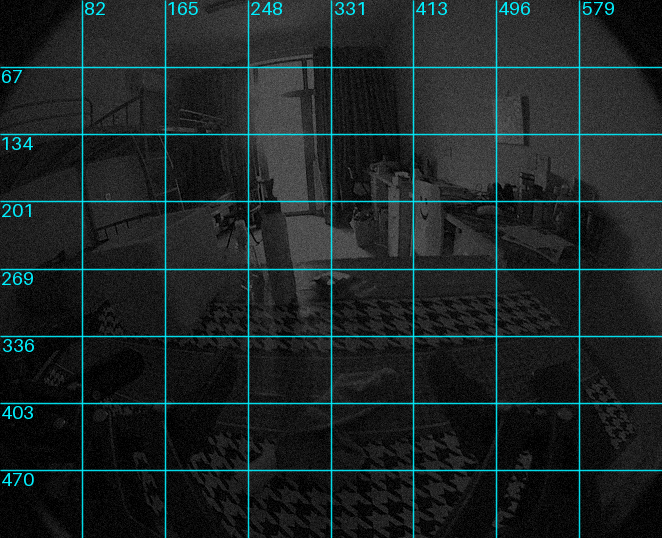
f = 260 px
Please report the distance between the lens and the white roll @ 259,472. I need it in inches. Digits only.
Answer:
6.1
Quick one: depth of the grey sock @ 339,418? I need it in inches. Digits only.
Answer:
7.7
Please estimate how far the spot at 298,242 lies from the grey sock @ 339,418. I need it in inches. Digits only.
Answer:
102.6
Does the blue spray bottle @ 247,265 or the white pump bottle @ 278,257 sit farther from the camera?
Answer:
blue spray bottle
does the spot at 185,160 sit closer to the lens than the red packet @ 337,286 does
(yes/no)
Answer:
No
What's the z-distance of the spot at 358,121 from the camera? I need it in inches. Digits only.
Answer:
115.6
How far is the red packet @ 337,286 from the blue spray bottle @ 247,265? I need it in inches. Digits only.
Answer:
6.3
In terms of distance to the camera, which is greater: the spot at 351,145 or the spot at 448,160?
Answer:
spot at 351,145
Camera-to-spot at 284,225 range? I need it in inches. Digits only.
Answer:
13.7
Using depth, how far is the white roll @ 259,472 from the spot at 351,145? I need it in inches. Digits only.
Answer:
141.4
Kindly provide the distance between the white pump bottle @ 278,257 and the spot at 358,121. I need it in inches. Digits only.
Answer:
133.6
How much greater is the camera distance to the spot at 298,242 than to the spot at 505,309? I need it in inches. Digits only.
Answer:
93.8
